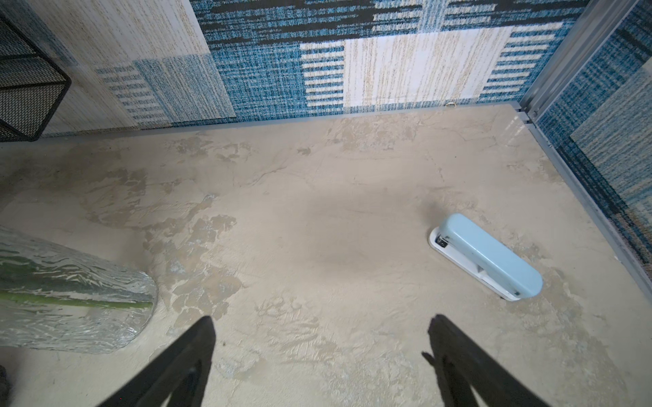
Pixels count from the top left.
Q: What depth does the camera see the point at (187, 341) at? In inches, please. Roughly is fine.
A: 3 in
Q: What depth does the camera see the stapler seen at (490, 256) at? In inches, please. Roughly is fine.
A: 9 in
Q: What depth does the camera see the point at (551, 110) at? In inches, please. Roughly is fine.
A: 16 in
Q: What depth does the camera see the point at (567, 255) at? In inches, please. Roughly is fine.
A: 11 in
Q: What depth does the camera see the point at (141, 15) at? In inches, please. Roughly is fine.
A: 13 in
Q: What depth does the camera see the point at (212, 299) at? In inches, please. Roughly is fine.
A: 11 in
